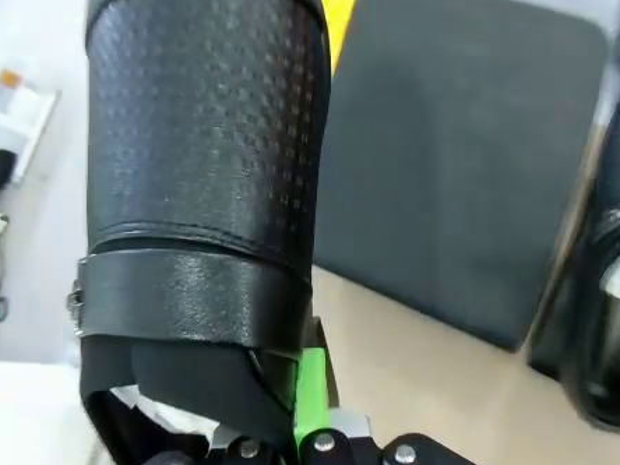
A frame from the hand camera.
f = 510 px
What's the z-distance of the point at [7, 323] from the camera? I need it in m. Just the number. 2.066
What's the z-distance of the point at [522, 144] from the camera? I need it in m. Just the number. 0.346
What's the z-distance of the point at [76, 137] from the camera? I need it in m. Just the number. 2.093
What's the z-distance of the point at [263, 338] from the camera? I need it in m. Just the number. 0.106
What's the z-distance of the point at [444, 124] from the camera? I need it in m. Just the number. 0.375
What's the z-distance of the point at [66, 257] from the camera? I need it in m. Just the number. 1.964
